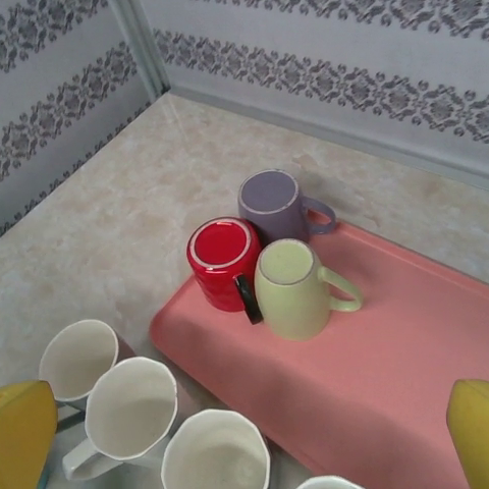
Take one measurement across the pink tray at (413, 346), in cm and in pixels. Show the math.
Real size ≈ 27.4 cm
Opposite edges: (294, 458), (392, 242)
Size in the image = √((392 - 294)² + (458 - 242)²) = 237 px
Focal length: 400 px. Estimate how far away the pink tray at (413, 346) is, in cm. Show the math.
Distance = focal length × real size / size in the image = 400 × 27.4 / 237 = 46.2 cm
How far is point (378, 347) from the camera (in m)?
0.437
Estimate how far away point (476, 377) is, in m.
0.401
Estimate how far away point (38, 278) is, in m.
0.591
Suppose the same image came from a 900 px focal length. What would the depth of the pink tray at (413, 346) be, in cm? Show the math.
Distance = focal length × real size / size in the image = 900 × 27.4 / 237 = 104.1 cm
